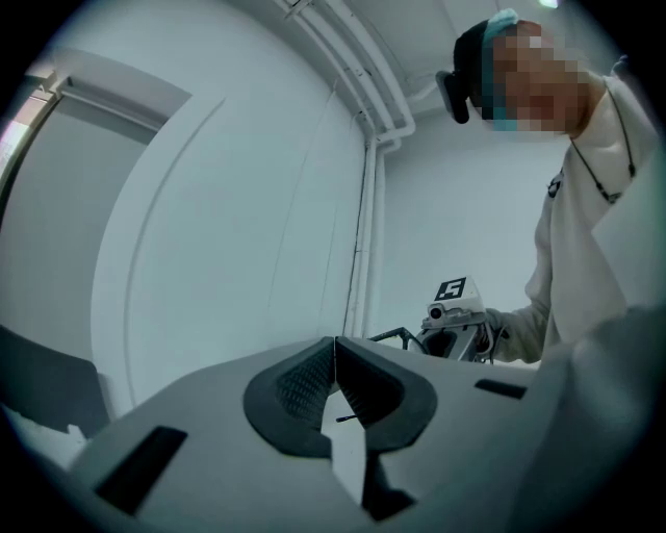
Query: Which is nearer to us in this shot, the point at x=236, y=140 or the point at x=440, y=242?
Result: It looks like the point at x=236, y=140 is nearer.
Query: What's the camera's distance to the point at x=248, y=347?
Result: Looks like 19.4 in.
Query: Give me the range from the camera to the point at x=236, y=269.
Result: It's 19.3 in away.
